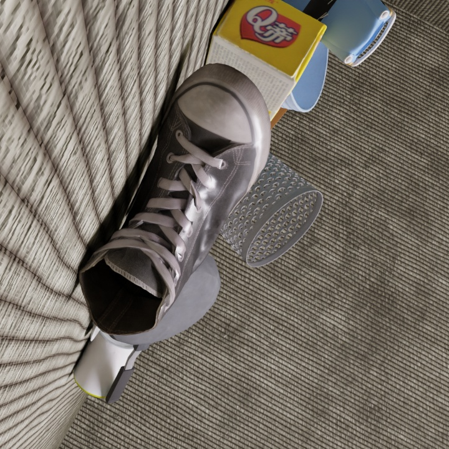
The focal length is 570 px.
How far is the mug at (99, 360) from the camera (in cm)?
95.5
